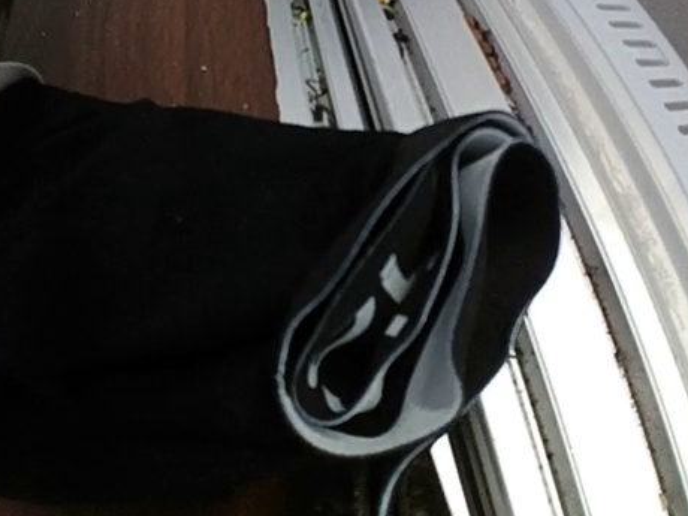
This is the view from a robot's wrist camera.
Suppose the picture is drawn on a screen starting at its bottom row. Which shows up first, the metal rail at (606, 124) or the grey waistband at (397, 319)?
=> The grey waistband.
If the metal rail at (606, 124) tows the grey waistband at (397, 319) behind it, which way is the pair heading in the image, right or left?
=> Right.
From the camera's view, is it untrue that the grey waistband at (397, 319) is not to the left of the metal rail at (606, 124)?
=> Yes.
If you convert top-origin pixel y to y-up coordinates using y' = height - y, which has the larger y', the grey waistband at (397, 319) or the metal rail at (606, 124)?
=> The metal rail.
